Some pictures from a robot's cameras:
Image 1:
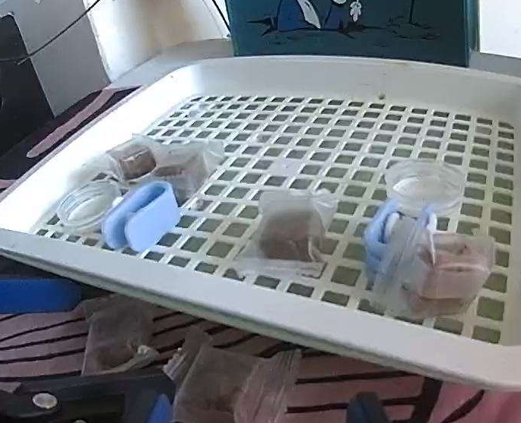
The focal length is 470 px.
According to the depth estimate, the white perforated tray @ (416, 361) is 5.0 in from the camera.
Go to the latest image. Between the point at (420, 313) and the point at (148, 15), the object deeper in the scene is the point at (148, 15).
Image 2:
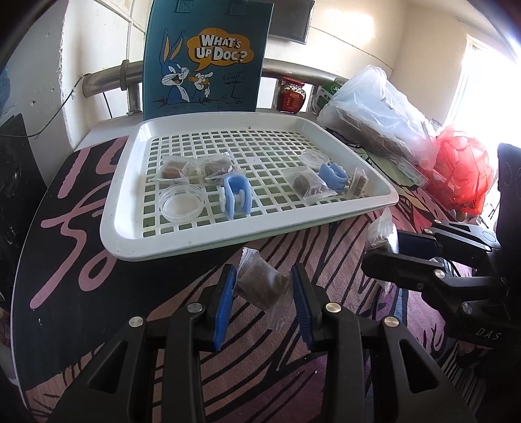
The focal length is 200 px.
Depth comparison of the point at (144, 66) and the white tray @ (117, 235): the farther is the point at (144, 66).
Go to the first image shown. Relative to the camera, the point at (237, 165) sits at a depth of 11.4 in.
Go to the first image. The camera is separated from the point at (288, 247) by 8.1 in.
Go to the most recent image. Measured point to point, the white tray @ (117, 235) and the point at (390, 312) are 8.8 in apart.
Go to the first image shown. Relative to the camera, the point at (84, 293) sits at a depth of 8.8 in.
